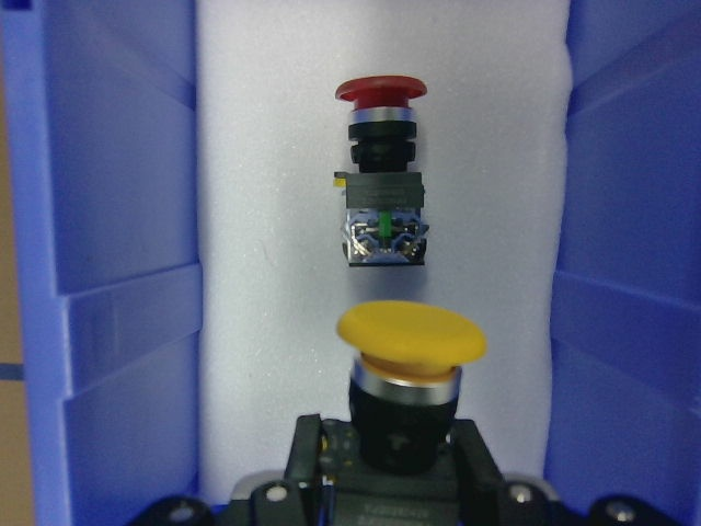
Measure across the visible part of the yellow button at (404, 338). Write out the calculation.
True span ≈ 4.1 cm
Edges: (337, 327), (485, 351)
Span in the image = √((485 - 337)² + (351 - 327)²) = 150 px
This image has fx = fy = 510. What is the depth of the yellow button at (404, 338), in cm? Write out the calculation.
Distance = focal length × true span / span in the image = 510 × 4.1 / 150 = 13.9 cm
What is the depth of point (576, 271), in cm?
21.9
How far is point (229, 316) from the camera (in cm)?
24.7
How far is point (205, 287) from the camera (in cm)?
24.6
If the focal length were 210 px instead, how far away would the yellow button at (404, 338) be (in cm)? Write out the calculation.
Distance = focal length × true span / span in the image = 210 × 4.1 / 150 = 5.7 cm
